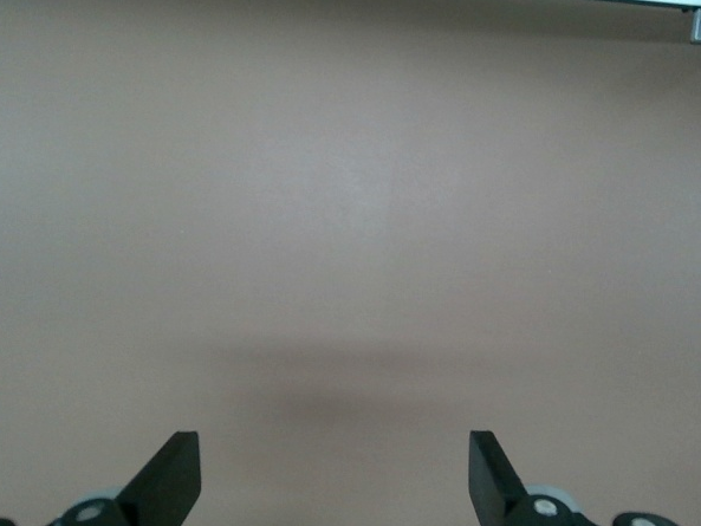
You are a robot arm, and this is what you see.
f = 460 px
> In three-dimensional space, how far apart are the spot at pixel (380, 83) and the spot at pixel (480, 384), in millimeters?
390
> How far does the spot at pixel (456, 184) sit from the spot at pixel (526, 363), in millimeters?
238
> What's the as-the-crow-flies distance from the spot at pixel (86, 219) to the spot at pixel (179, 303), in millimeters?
149
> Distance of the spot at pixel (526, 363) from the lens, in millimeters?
562
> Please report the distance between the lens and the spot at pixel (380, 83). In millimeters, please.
553
